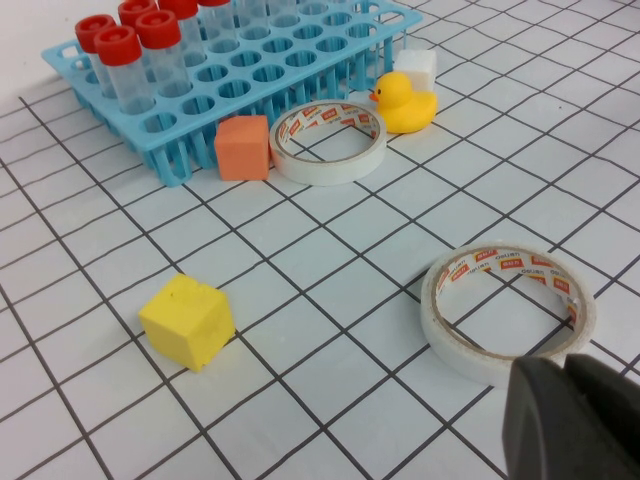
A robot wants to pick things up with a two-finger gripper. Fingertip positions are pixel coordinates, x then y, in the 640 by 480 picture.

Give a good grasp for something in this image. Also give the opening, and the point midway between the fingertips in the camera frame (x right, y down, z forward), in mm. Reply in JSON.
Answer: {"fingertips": [[404, 288], [464, 301]], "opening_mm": 36, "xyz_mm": [66, 29, 360]}

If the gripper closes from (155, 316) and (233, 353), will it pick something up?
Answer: Yes

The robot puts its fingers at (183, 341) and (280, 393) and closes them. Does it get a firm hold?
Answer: No

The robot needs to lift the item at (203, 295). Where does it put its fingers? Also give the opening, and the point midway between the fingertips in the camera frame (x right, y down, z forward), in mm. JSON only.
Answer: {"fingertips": [[122, 323], [265, 344]], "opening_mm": 87, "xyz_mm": [-74, 50, 346]}

